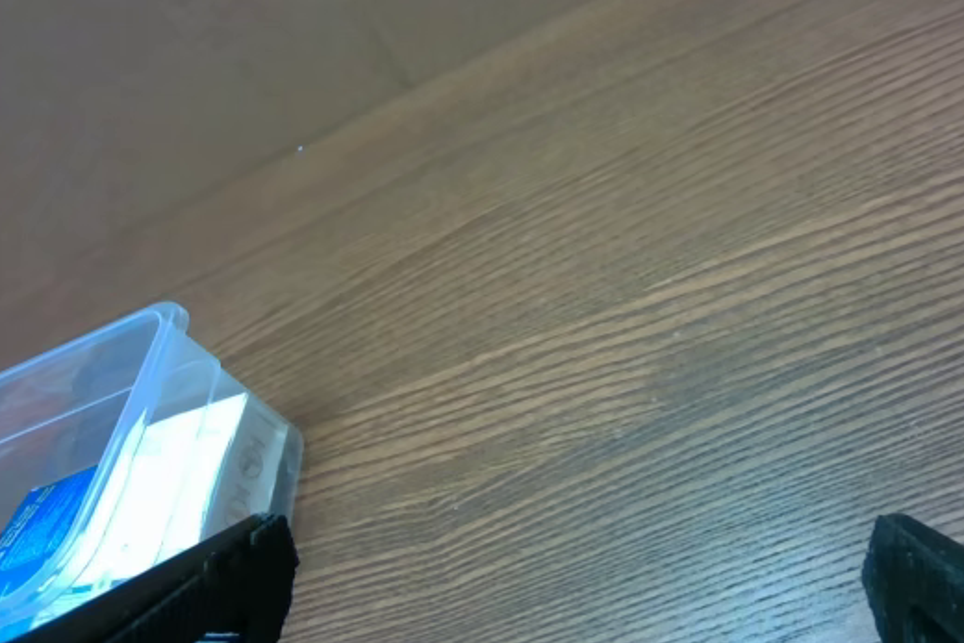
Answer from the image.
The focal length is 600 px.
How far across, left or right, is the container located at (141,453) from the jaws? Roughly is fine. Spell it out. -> Eight inches to the left
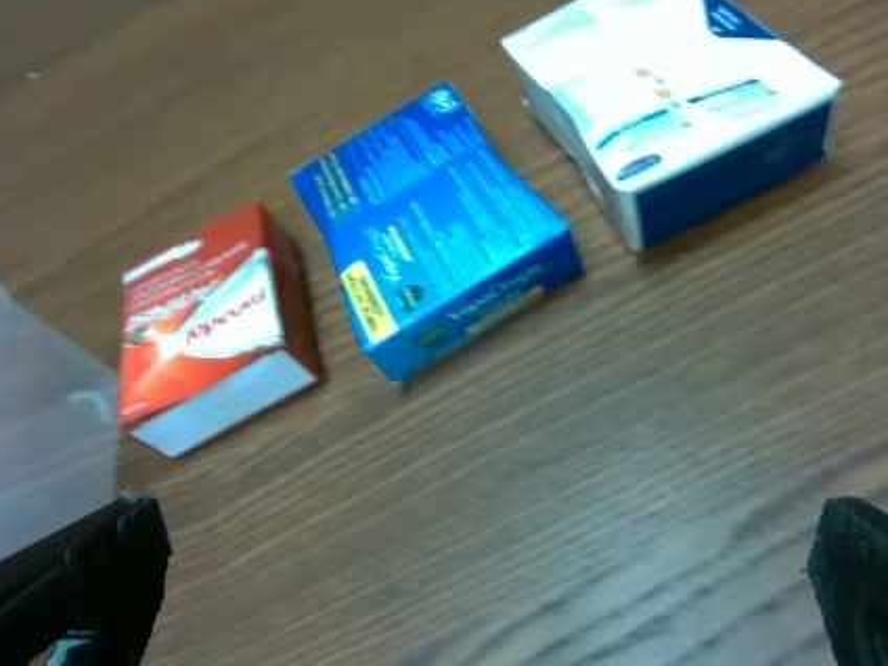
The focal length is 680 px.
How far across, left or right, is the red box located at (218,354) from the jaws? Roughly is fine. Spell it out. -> Four inches to the left
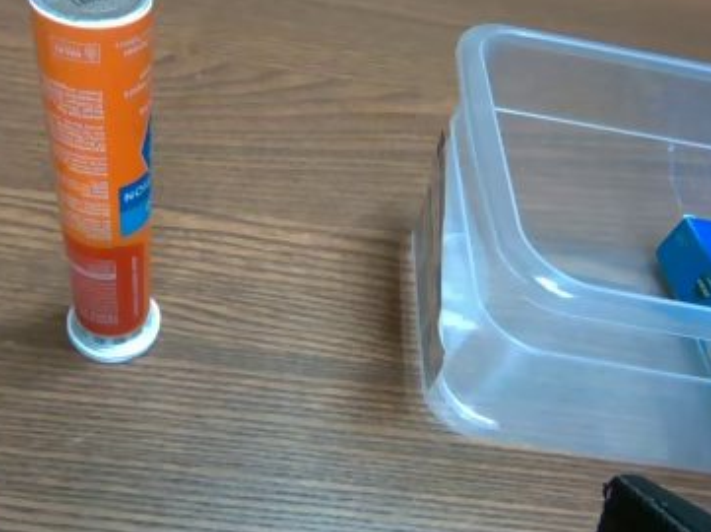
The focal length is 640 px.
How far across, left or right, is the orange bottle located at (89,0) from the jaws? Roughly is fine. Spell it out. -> Two inches to the left
